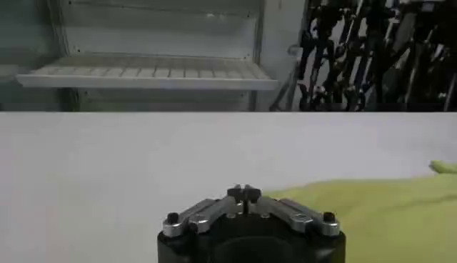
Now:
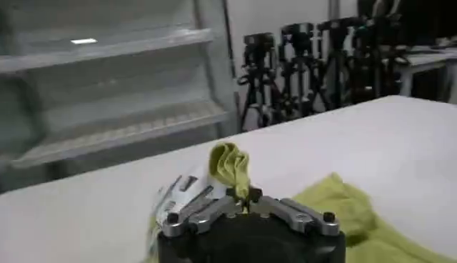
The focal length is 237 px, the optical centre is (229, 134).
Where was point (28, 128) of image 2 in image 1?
[43, 42]
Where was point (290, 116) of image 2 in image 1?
[337, 106]
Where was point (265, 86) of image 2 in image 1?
[323, 63]
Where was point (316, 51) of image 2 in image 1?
[387, 36]
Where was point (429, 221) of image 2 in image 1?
out of view
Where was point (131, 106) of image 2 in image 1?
[162, 46]
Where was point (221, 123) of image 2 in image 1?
[258, 92]
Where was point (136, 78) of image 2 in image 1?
[175, 14]
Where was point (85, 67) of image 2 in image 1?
out of view
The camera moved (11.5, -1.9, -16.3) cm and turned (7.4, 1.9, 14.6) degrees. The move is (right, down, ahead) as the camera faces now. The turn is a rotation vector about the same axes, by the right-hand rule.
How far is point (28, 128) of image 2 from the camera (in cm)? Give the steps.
In image 1: (43, 42)
Lens distortion: small
With the camera's turn undone = (43, 42) rotated by (-7.4, -1.9, -14.6) degrees = (22, 123)
Shift in x = 22 − 28 = -6 px, too small to triangulate
Estimated depth ≈ 116.3 cm
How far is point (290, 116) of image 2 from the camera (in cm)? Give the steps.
In image 1: (337, 106)
Lens distortion: small
With the camera's turn undone = (337, 106) rotated by (-7.4, -1.9, -14.6) degrees = (320, 112)
Shift in x = 320 − 290 = 30 px
Pixels from centre = 320 − 229 = 91 px
Depth = (focal length × move right − pixels from centre × move ahead) / shift = (237 × 11.5 − 91 × (-16.3)) / 30 = (2725.5 − (-1483.3)) / 30 = 4208.8 / 30 = 140.3 cm
